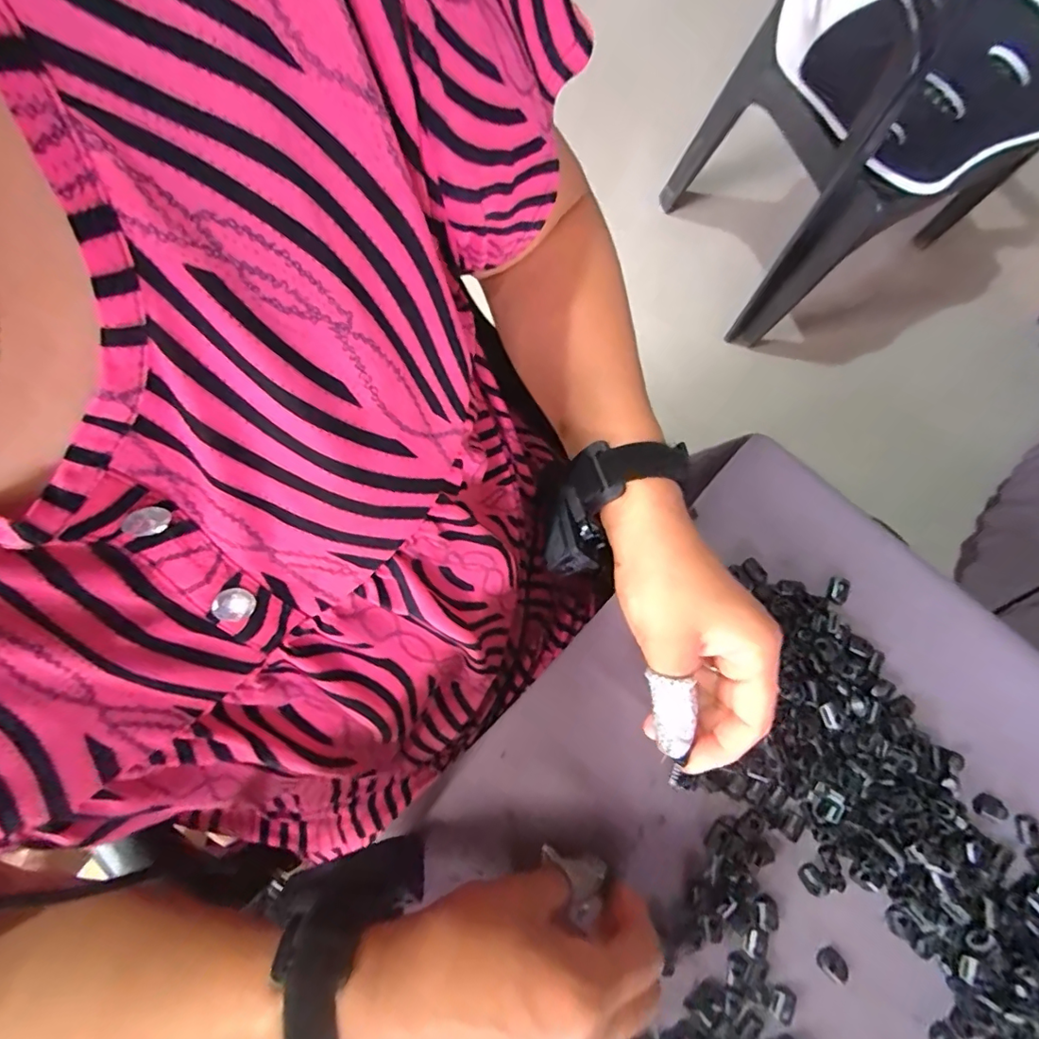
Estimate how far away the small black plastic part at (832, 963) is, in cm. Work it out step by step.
Edges: (818, 951), (848, 980)
Real span: about 2.3 cm
Apparent span = sqrt((848 - 818)^2 + (980 - 951)^2) = 42 px
Focal length: about 530 px
Depth = focal length * real span / apparent span = 530 * 2.3 / 42 = 29.0 cm
